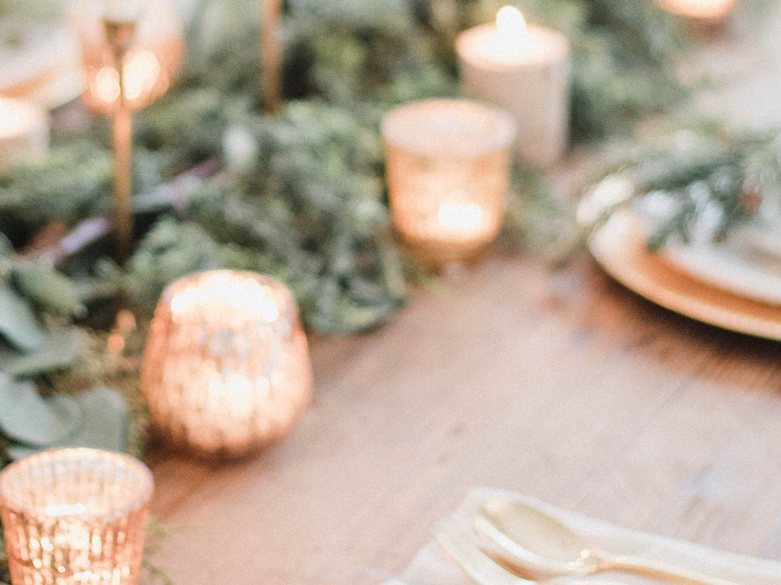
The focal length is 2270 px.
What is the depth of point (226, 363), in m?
1.174
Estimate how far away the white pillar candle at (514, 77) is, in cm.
154.1
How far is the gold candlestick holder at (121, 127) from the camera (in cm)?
130.0
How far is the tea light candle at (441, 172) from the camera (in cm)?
140.8
